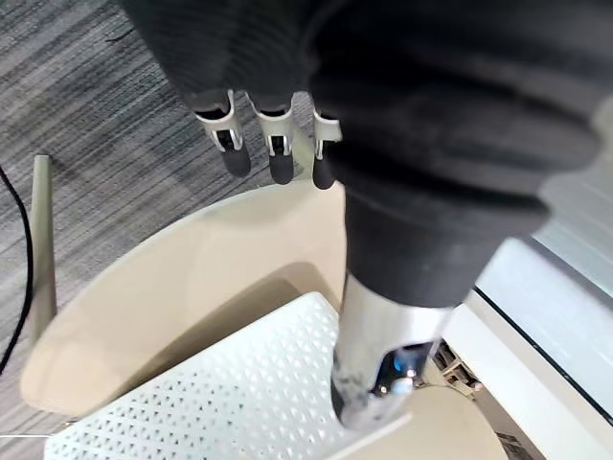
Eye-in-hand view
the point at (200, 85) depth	6.6 cm.
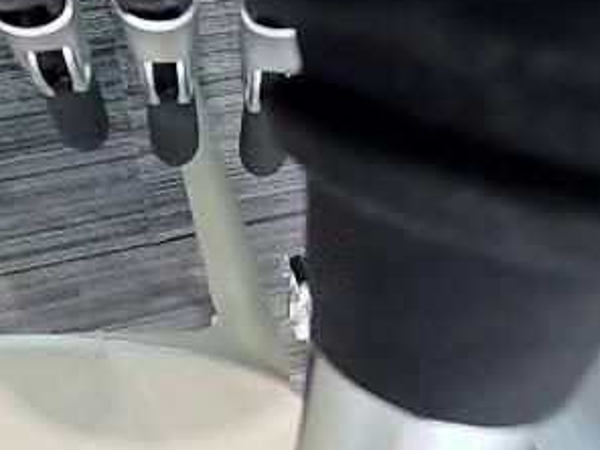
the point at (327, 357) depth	7.4 cm.
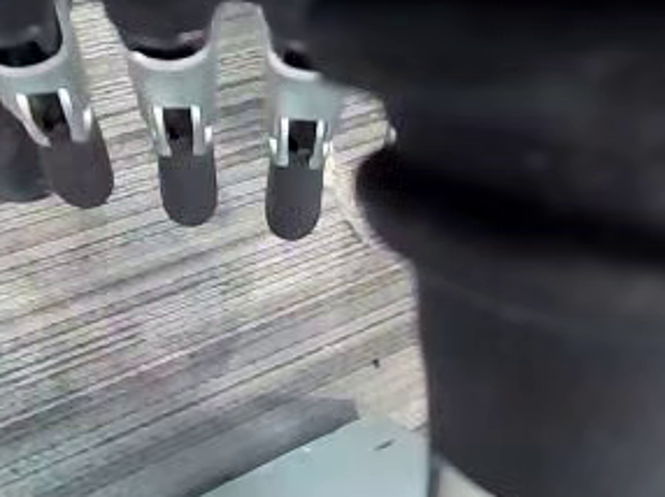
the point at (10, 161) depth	45.6 cm.
